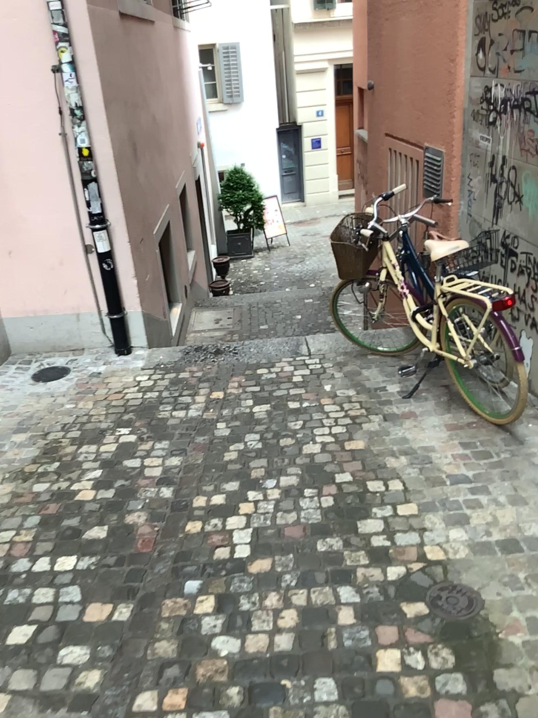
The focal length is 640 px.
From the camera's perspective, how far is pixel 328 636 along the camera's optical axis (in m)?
2.11

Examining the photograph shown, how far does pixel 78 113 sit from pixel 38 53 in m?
0.43

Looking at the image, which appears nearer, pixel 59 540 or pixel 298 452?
pixel 59 540

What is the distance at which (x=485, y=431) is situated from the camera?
3.32 meters

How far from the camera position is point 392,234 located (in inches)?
164

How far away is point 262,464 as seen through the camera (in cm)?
322

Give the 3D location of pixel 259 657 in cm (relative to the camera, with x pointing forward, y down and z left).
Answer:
(206, 95, 3)

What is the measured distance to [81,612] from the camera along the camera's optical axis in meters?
2.31

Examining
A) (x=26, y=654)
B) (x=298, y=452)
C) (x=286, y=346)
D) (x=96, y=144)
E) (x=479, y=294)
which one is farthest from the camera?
(x=286, y=346)

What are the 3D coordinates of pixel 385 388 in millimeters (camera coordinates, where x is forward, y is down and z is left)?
(3964, 184, -725)

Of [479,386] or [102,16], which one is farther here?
[102,16]

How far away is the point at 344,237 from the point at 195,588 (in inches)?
105

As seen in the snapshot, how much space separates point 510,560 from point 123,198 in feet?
11.6

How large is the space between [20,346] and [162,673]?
350cm

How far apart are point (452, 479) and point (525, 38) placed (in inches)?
91.3

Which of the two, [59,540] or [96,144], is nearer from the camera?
[59,540]

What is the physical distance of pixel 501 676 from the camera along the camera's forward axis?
1893 mm

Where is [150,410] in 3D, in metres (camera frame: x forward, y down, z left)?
(3.95, 0.31, 0.73)

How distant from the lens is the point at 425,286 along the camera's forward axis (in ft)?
13.0

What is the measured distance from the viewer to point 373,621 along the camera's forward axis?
214 cm

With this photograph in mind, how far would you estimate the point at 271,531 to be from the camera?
8.82ft

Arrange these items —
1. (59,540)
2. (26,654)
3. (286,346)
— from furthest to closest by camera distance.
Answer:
(286,346), (59,540), (26,654)

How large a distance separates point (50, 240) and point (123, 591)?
302 centimetres
